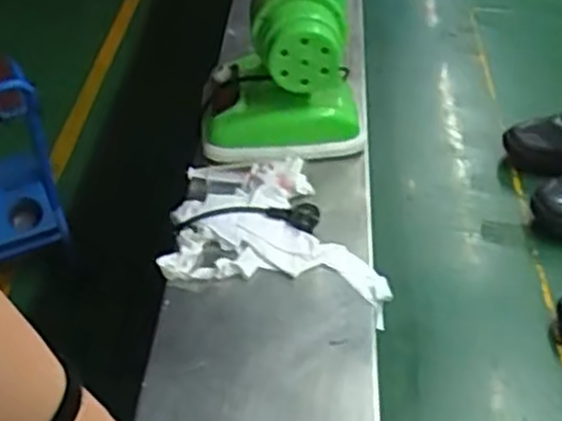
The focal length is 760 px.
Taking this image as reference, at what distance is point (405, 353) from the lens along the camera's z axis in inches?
31.54

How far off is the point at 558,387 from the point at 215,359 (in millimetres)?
345

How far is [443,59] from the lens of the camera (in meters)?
1.099

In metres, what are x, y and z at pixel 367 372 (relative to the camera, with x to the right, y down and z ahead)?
(0.086, 0.160, 0.750)

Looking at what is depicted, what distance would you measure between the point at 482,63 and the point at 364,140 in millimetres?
275

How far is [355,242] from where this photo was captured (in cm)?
87.1

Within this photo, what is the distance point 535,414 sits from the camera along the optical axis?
732 millimetres

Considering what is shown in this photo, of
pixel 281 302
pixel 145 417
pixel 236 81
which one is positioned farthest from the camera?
pixel 236 81

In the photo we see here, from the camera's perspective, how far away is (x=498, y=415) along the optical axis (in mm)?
736

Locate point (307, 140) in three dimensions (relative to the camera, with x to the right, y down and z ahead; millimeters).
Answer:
(33, -87, 927)

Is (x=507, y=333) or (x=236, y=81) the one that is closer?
(x=507, y=333)

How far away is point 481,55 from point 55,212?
2.898 ft

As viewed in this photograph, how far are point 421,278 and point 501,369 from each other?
0.162 meters

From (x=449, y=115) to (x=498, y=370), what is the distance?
16.25 inches

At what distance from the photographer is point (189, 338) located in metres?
0.768

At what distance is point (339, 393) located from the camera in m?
0.727

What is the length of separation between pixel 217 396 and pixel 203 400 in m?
0.013

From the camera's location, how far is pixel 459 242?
35.49 inches

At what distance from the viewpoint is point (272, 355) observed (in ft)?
2.487

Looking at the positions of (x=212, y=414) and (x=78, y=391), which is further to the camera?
(x=212, y=414)

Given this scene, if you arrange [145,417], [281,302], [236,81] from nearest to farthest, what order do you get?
1. [145,417]
2. [281,302]
3. [236,81]

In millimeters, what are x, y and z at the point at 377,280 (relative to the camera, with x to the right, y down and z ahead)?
(104, 76, 817)
